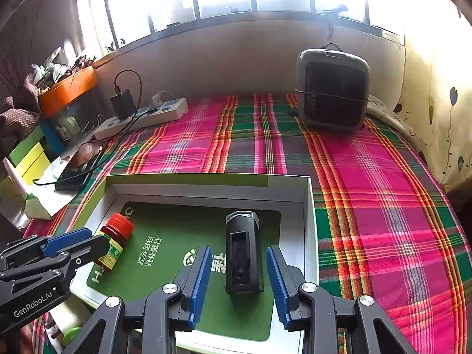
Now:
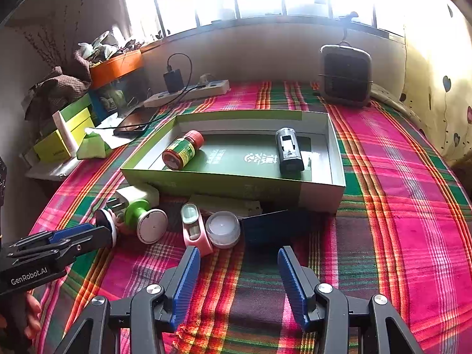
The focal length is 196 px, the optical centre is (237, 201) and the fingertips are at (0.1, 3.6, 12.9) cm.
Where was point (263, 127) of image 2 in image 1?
[216, 193]
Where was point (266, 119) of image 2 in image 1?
[219, 184]
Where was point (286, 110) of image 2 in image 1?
[249, 162]
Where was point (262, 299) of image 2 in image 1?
out of view
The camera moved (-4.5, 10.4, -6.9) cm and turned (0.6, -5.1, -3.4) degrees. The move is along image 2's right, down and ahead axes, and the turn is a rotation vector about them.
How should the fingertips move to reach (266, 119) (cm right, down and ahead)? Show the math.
Same point in image 1: (219, 184)
Lens distortion: too large to triangulate
Estimated depth ~ 26.1 cm
Right of the camera ~ 4.2 cm
Down from the camera ~ -11.8 cm
Offset = (right, down, depth) - fingertips = (4.2, -11.8, 26.1) - (0.1, 3.6, 12.9) = (4.1, -15.4, 13.2) cm
Between the fingers? no
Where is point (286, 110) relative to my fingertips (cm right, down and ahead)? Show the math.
Same point in image 1: (249, 162)
Lens distortion: too large to triangulate
Estimated depth ~ 24.4 cm
Right of the camera ~ 6.8 cm
Down from the camera ~ -12.7 cm
Offset = (right, down, depth) - fingertips = (6.8, -12.7, 24.4) - (0.1, 3.6, 12.9) = (6.7, -16.3, 11.5) cm
Between the fingers? no
